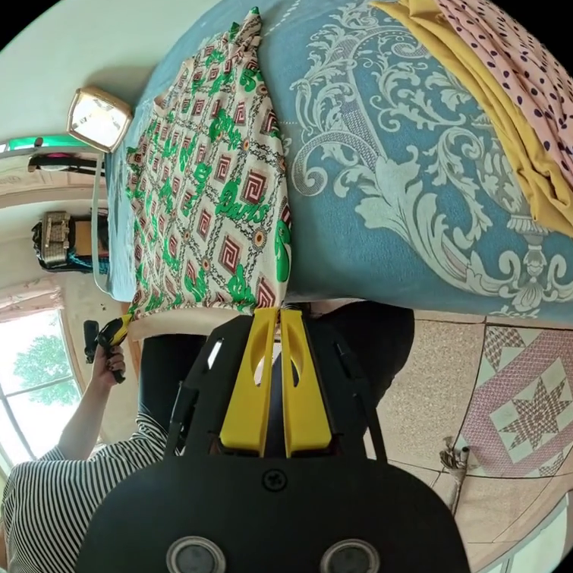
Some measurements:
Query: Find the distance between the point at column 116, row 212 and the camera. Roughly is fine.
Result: 76 centimeters
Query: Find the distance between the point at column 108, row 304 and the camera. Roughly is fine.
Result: 231 centimeters
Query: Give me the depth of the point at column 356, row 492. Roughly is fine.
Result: 4 centimeters
